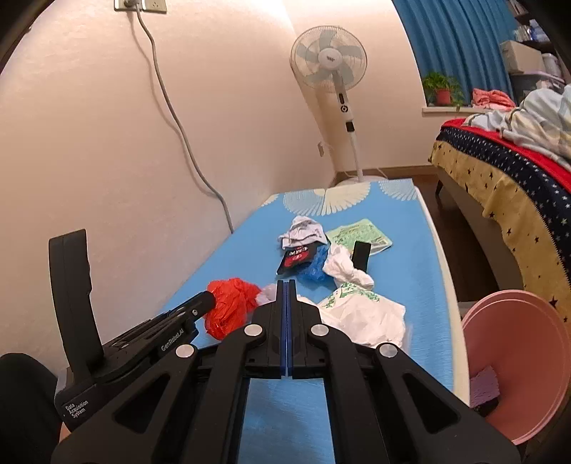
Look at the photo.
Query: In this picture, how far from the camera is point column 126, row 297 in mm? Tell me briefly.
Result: Approximately 295 mm.
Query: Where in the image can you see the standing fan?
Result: column 329, row 67
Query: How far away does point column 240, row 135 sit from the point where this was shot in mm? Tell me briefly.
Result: About 599 mm.
